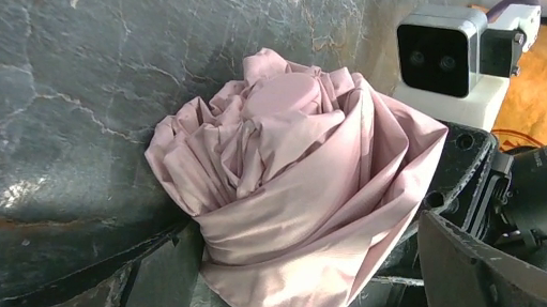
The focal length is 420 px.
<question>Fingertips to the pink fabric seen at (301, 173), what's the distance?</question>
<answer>about 3.8 cm</answer>
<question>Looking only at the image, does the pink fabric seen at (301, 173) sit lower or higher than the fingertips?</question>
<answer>higher</answer>
